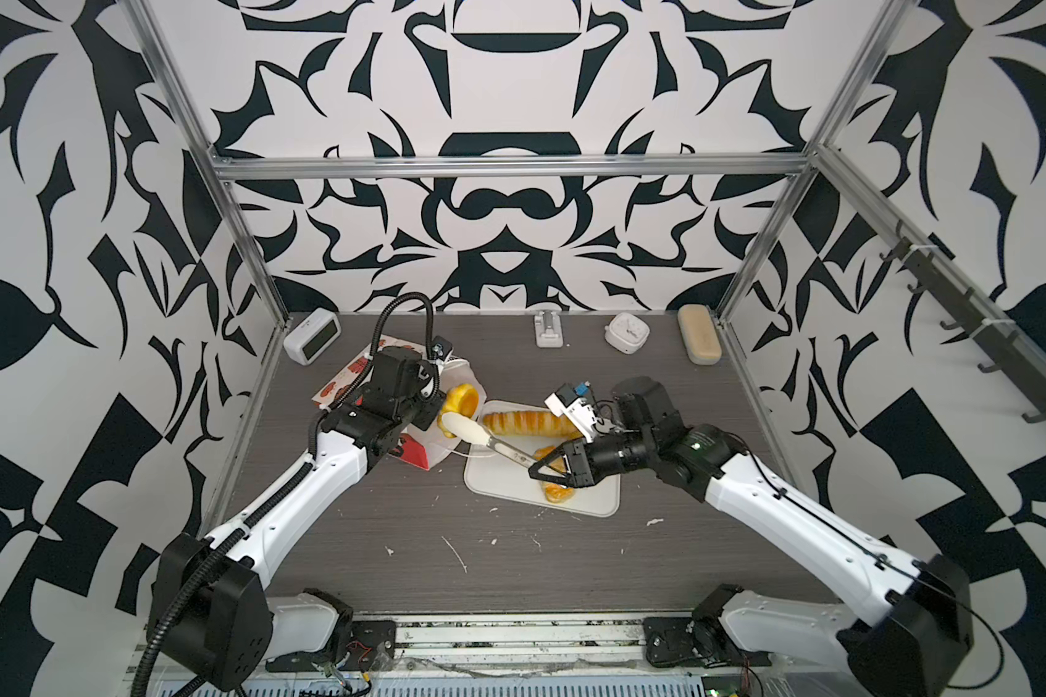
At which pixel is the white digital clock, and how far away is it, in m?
(310, 341), 1.087 m
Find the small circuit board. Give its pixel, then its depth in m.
(727, 695), 0.714 m
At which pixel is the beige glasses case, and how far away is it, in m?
(702, 342), 1.125 m
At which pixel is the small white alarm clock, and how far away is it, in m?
(626, 332), 1.150 m
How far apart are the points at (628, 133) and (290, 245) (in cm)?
78.7
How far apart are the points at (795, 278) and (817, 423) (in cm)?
30.5
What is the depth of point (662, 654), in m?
0.738
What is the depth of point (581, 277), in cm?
119.8
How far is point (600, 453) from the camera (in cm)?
64.3
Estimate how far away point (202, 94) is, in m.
0.862
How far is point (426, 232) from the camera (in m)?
1.096
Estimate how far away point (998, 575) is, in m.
0.611
